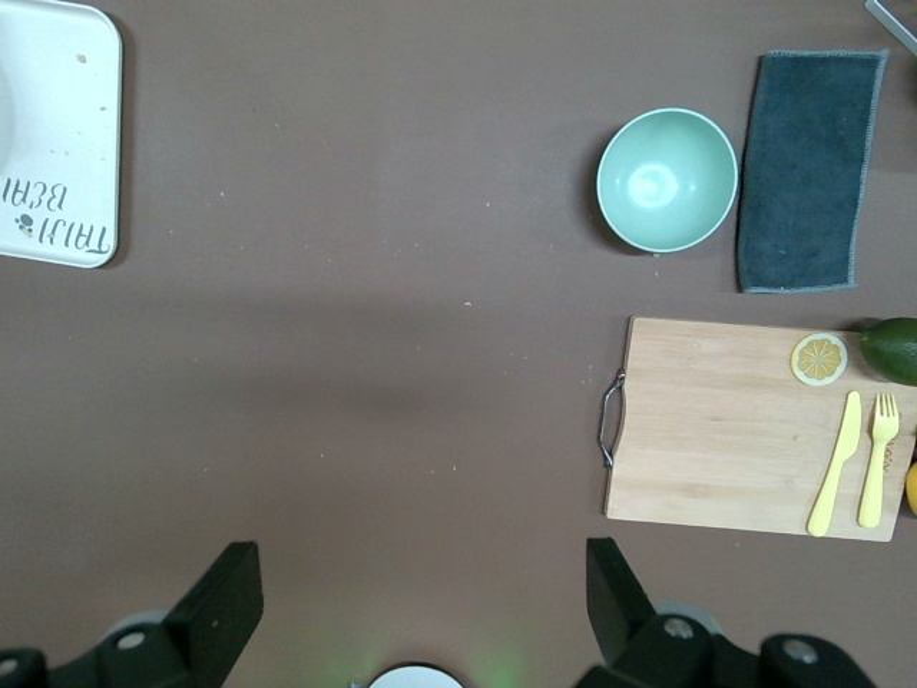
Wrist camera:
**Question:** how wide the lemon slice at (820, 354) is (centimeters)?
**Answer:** 5.9 centimeters

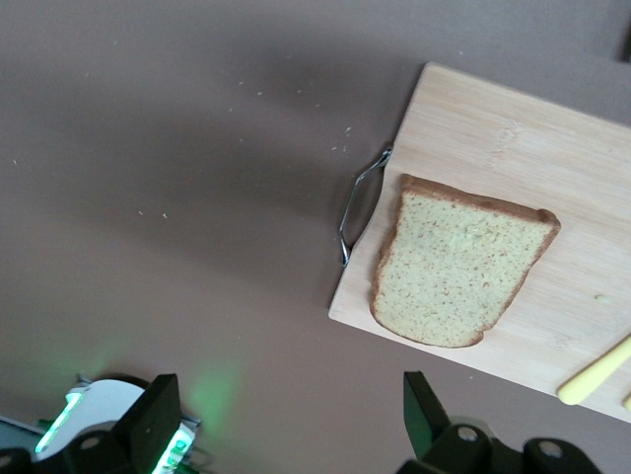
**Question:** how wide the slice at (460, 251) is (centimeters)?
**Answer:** 11.0 centimeters

